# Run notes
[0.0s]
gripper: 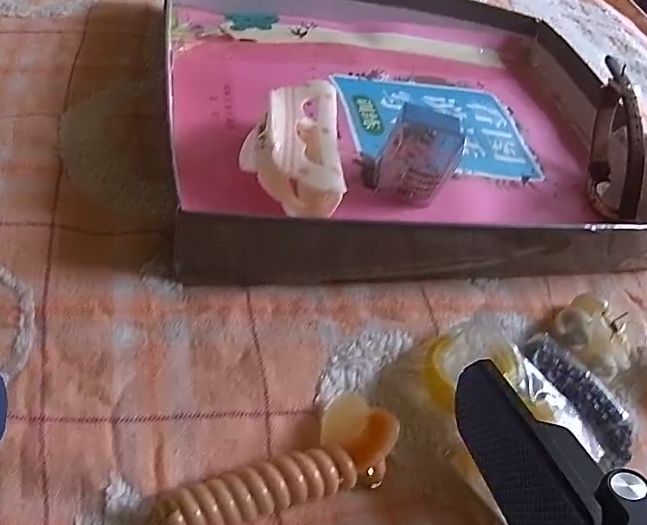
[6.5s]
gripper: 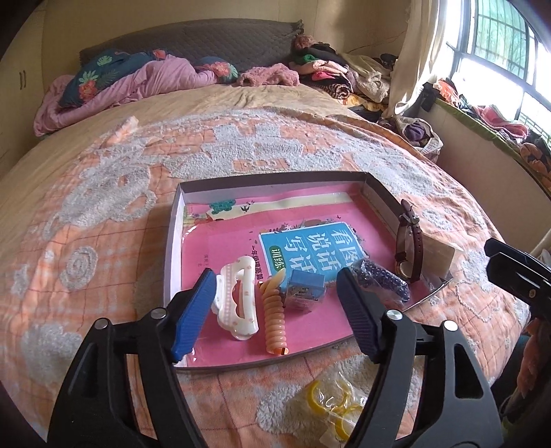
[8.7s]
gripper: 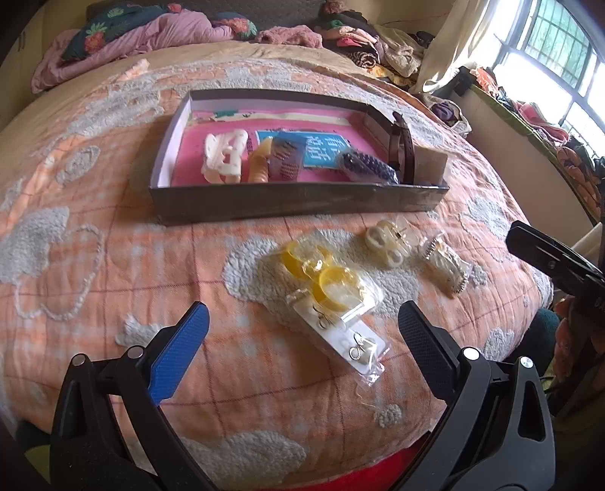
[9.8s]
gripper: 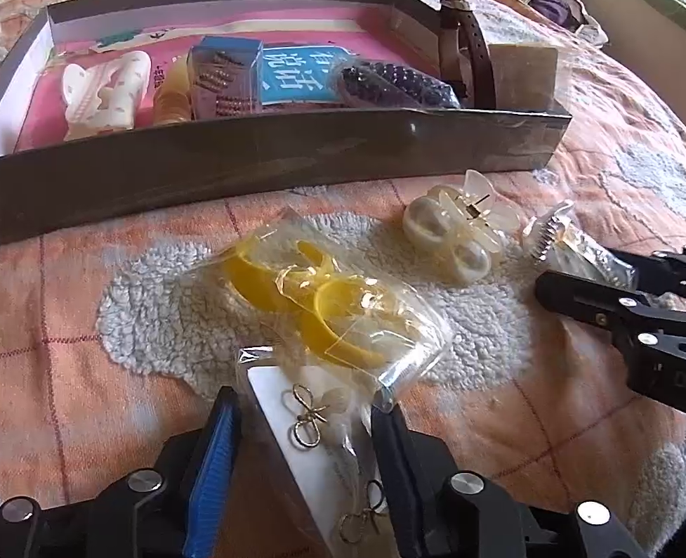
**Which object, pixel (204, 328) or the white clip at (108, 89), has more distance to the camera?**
the white clip at (108, 89)

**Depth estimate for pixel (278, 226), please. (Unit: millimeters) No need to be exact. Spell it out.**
one hundred sixty-five millimetres

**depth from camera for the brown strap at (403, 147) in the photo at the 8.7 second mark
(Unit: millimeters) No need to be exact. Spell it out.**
two hundred fifty-four millimetres

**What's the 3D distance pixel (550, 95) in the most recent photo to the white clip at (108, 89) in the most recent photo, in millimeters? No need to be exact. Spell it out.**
two hundred twenty-eight millimetres

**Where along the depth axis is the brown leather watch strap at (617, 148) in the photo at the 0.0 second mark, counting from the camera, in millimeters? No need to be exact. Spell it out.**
three hundred eight millimetres

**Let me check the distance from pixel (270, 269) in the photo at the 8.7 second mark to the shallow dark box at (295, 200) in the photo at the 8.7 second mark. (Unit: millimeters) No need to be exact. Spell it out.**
fifty-eight millimetres

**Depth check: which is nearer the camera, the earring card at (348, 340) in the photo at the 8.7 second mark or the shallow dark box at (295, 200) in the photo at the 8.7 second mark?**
the earring card

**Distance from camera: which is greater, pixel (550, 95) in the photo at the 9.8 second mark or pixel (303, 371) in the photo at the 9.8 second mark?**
pixel (550, 95) in the photo at the 9.8 second mark

